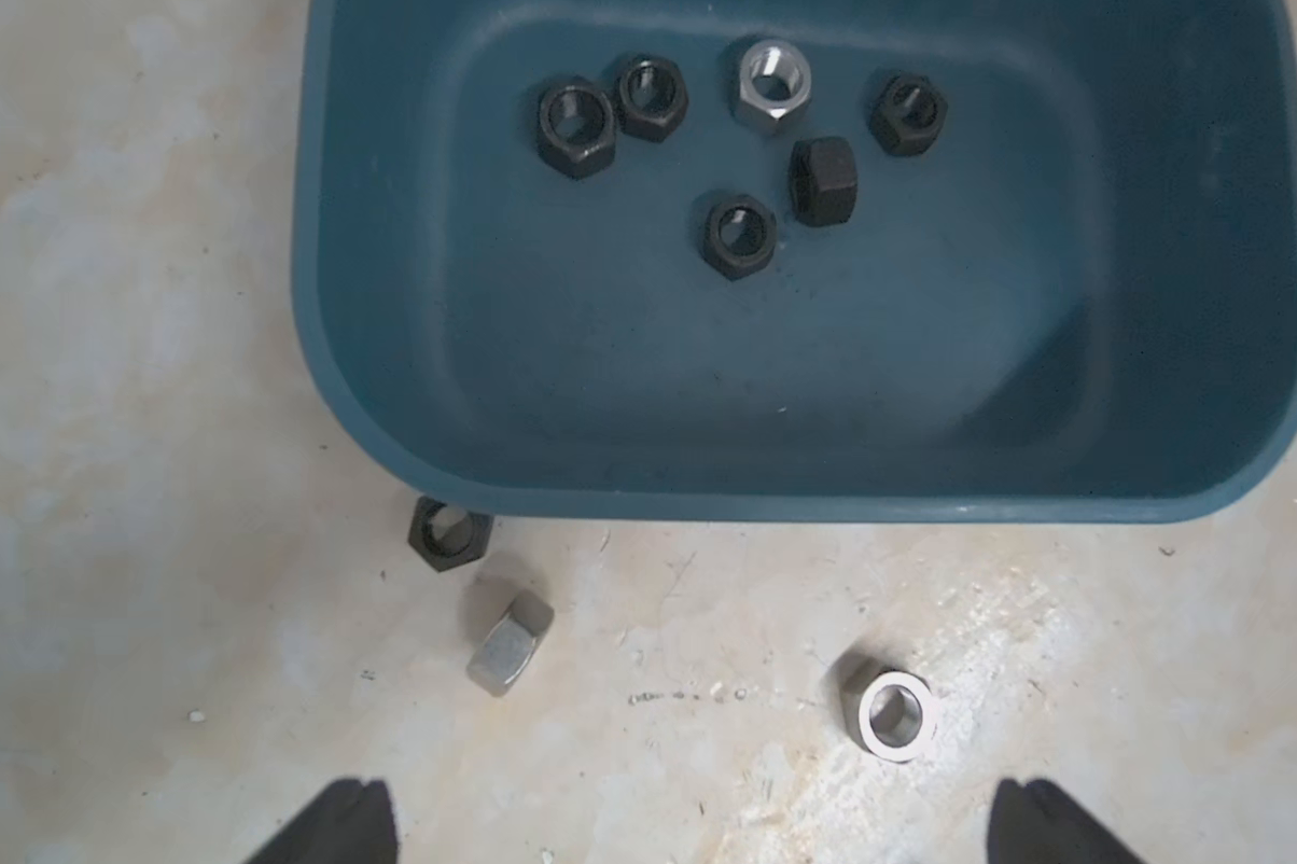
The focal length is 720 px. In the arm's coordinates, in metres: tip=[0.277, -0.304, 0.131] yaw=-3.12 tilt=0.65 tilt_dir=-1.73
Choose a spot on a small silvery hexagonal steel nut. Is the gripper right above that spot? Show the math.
Small silvery hexagonal steel nut: pixel (770, 67)
Going straight down, the gripper lands at: (614, 642)
Error right in the image ~ 0.049 m
Error up in the image ~ 0.166 m
Image right, in the arm's axes = (cos(yaw), sin(yaw)) = (cos(-3.12), sin(-3.12)) = (-1.000, -0.022)
Image up, in the arm's axes = (-sin(yaw), cos(yaw)) = (0.022, -1.000)
Move = error right * image right + error up * image up = 0.049 * (-1.000, -0.022) + 0.166 * (0.022, -1.000) = (-0.045, -0.167) m
Target = tip + move = (0.277, -0.304) + (-0.045, -0.167) = (0.232, -0.471) m
Length of the move = sqrt((-0.045)**2 + (-0.167)**2) = 0.173 m
Lined up (within 0.02 m)? 0.173 >= 0.02, so no
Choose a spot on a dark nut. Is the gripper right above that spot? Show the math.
Dark nut: pixel (907, 116)
Going straight down, the gripper lands at: (614, 642)
Error right in the image ~ 0.094 m
Error up in the image ~ 0.154 m
Image right, in the arm's axes = (cos(yaw), sin(yaw)) = (cos(-3.12), sin(-3.12)) = (-1.000, -0.022)
Image up, in the arm's axes = (-sin(yaw), cos(yaw)) = (0.022, -1.000)
Move = error right * image right + error up * image up = 0.094 * (-1.000, -0.022) + 0.154 * (0.022, -1.000) = (-0.091, -0.156) m
Target = tip + move = (0.277, -0.304) + (-0.091, -0.156) = (0.186, -0.460) m
Length of the move = sqrt((-0.091)**2 + (-0.156)**2) = 0.181 m
Lined up (within 0.02 m)? 0.181 >= 0.02, so no
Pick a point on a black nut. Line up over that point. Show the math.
Black nut: pixel (576, 125)
Going straight down, the gripper lands at: (614, 642)
Error right in the image ~ -0.013 m
Error up in the image ~ 0.145 m
Image right, in the arm's axes = (cos(yaw), sin(yaw)) = (cos(-3.12), sin(-3.12)) = (-1.000, -0.022)
Image up, in the arm's axes = (-sin(yaw), cos(yaw)) = (0.022, -1.000)
Move = error right * image right + error up * image up = -0.013 * (-1.000, -0.022) + 0.145 * (0.022, -1.000) = (0.016, -0.145) m
Target = tip + move = (0.277, -0.304) + (0.016, -0.145) = (0.293, -0.449) m
Length of the move = sqrt(0.016**2 + (-0.145)**2) = 0.146 m
Lined up before the move (within 0.02 m)? 0.146 >= 0.02, so no
